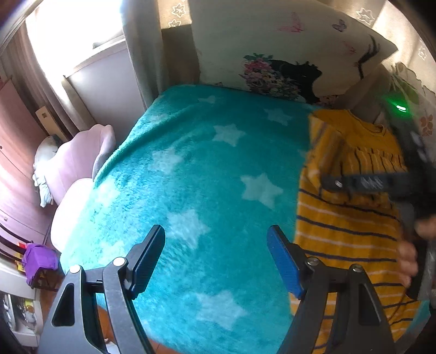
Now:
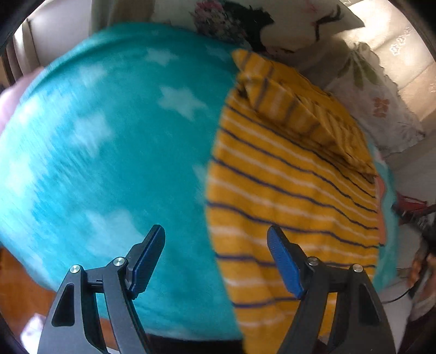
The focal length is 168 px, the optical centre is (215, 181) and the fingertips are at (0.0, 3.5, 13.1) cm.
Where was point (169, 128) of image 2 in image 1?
[255, 218]
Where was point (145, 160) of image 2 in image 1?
[239, 249]
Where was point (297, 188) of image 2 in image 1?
[357, 251]
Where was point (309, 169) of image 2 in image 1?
[368, 231]
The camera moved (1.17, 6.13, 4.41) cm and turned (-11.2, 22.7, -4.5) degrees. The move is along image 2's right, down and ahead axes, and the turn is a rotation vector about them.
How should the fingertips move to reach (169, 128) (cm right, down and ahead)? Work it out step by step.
Match in image 1: (255, 218)
Lens distortion: too large to triangulate
Depth by eye ≈ 16.0 cm
Right of the camera ≈ -4.7 cm
Down from the camera ≈ -5.4 cm
From the fingertips = (right, down, depth) − fingertips = (-4.7, -5.4, 16.0) − (0.0, 3.5, 13.1) = (-4.7, -8.9, 2.9) cm
Would closing now pinch that exact spot? no
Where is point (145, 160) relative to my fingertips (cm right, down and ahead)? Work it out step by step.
Match in image 1: (239, 249)
Lens distortion: too large to triangulate
Depth by eye ≈ 14.2 cm
Right of the camera ≈ -6.4 cm
Down from the camera ≈ -1.9 cm
From the fingertips = (right, down, depth) − fingertips = (-6.4, -1.9, 14.2) − (0.0, 3.5, 13.1) = (-6.4, -5.4, 1.1) cm
Would closing now pinch that exact spot? no
